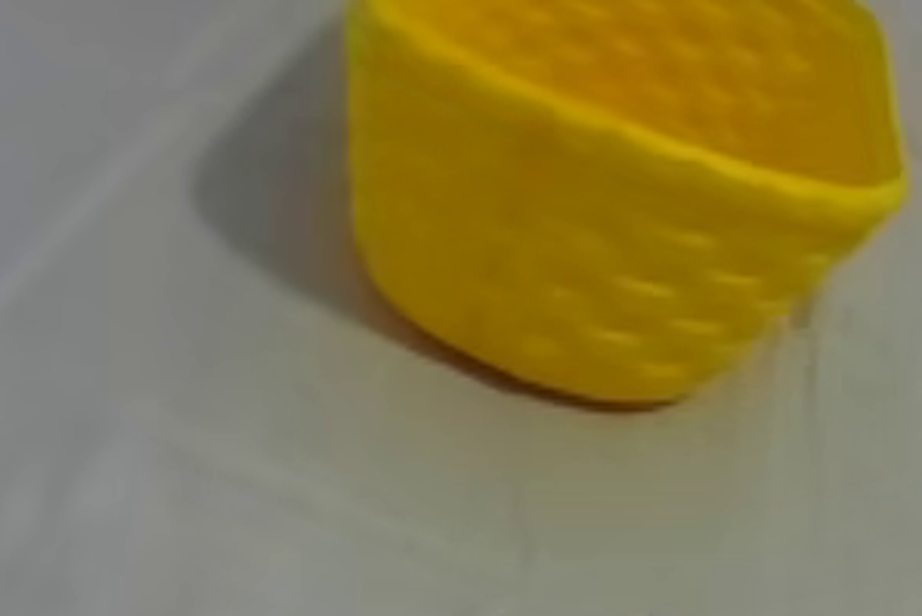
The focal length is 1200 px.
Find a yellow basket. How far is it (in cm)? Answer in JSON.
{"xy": [629, 162], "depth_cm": 34.7}
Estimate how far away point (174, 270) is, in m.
0.418
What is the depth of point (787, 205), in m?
0.358
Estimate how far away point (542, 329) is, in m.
0.405
